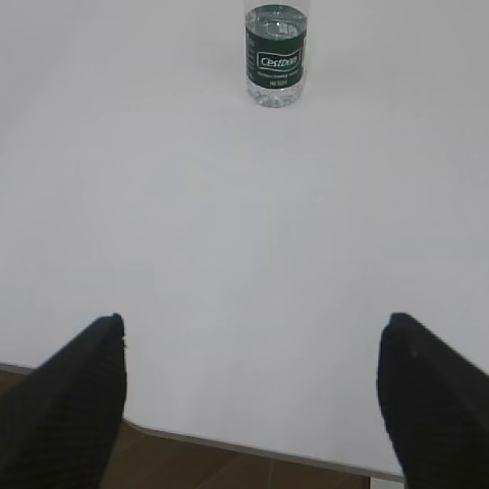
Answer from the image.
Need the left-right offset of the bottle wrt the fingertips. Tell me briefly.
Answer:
3.1 cm right.
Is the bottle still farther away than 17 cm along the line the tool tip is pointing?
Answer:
Yes
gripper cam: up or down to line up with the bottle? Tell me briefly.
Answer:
Up, in its own frame.
